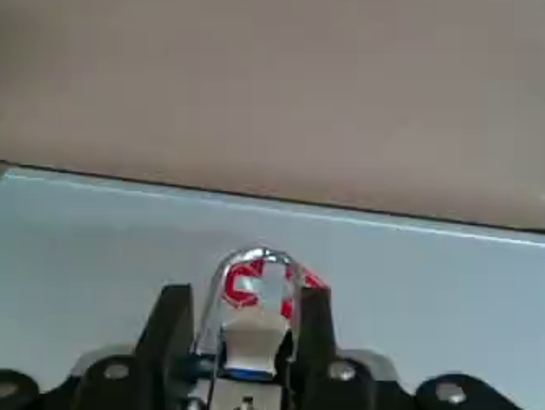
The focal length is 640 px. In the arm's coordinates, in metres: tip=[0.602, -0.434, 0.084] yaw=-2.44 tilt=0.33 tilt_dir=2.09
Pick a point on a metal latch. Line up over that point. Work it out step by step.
Metal latch: pixel (245, 366)
Spot straight below the gripper: (248, 320)
Offset right in the image ~ 0.000 m
Offset up in the image ~ 0.000 m
Image right, in the arm's axes = (cos(yaw), sin(yaw)) = (cos(-2.44), sin(-2.44)) = (-0.764, -0.645)
Image up, in the arm's axes = (-sin(yaw), cos(yaw)) = (0.645, -0.764)
Move = offset right * image right + offset up * image up = 0.000 * (-0.764, -0.645) + 0.000 * (0.645, -0.764) = (0.000, 0.000) m
New position = tip + move = (0.602, -0.434) + (0.000, 0.000) = (0.602, -0.434) m
Length of the move = sqrt(0.000**2 + 0.000**2) = 0.000 m
Lined up before moving (within 0.02 m)? 0.000 < 0.02, so yes
